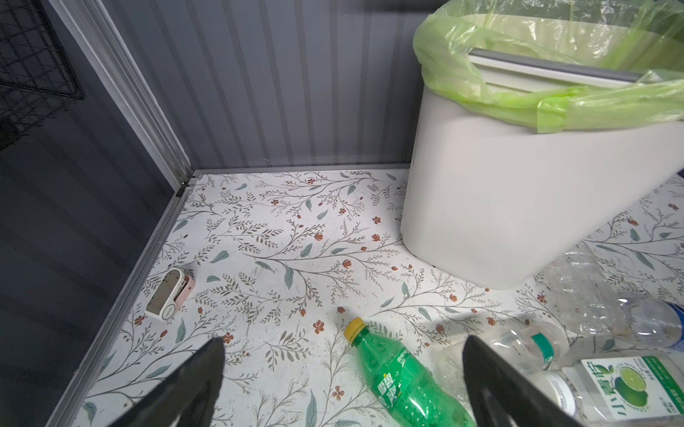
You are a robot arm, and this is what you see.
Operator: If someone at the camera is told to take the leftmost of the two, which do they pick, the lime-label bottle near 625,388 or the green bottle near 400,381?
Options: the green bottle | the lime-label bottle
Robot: the green bottle
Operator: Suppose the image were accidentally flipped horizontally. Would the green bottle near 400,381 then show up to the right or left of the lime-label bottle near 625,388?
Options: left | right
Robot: right
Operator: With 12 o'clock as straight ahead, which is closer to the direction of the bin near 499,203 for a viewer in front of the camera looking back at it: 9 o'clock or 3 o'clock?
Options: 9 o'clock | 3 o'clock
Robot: 9 o'clock
